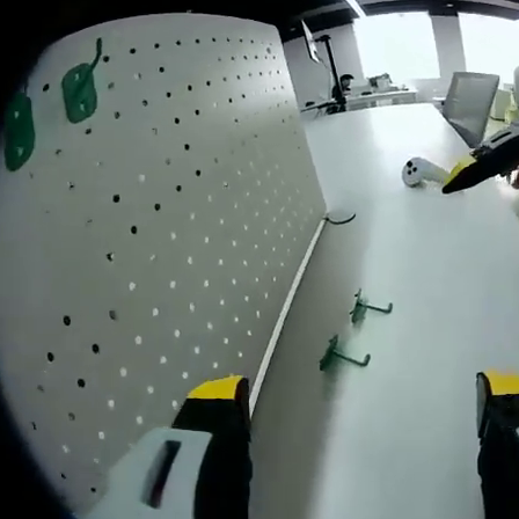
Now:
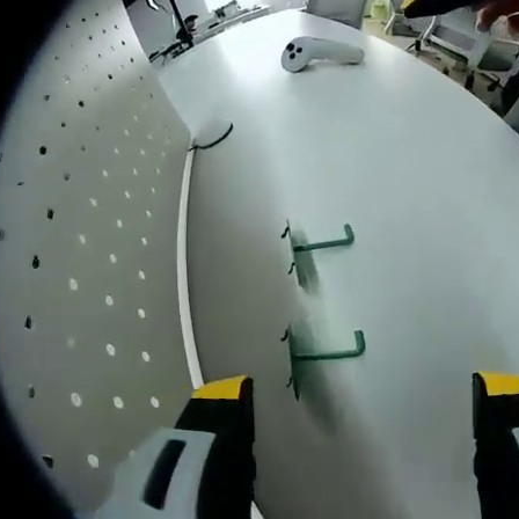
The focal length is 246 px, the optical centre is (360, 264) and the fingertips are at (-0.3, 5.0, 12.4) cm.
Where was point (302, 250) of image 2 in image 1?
[361, 306]
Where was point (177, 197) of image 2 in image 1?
[305, 247]
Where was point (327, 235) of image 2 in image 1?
[378, 304]
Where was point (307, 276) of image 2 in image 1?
[358, 319]
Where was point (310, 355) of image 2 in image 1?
[339, 353]
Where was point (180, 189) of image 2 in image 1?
[307, 245]
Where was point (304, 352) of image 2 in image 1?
[337, 350]
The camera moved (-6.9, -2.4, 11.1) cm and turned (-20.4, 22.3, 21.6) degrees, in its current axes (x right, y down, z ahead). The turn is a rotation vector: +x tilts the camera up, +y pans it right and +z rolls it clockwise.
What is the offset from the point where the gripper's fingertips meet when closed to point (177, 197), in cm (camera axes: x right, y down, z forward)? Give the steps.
In image 1: (305, 247)
Lens distortion: too large to triangulate
Depth by eye ~ 17.7 cm
Right of the camera ~ -17.2 cm
Down from the camera ~ -6.3 cm
Offset = (right, down, depth) - fingertips = (-17.2, -6.3, 17.7) - (-0.3, 5.0, 12.4) = (-16.9, -11.3, 5.3) cm
Would closing now pinch that exact spot? no
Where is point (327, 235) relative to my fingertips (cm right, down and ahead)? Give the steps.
In image 1: (378, 304)
Lens distortion: small
Without the rotation = (378, 304) rotated by (20.4, -22.3, -21.6) degrees = (278, 225)
Disparity in x = 278 - 327 = -49 px
Pixels from centre = 278 - 360 = -82 px
Depth = (focal length * move right - pixels from centre * move ahead) / disparity = (246 * (-6.9) - (-82) * 11.1) / (-49) = (-1697.4 - (-910.2)) / (-49) = -787.2 / (-49) = 16.1 cm
Right of the camera = (x - centre x) * depth / focal length = (327 - 360) * 16.1 / 246 = -2.2 cm
Down from the camera = (y - centre y) * depth / focal length = (235 - 264) * 16.1 / 246 = -1.9 cm
Offset = (right, down, depth) - fingertips = (-2.2, -1.9, 16.1) - (-0.3, 5.0, 12.4) = (-1.9, -6.9, 3.7) cm
Would closing now pinch that exact spot? no
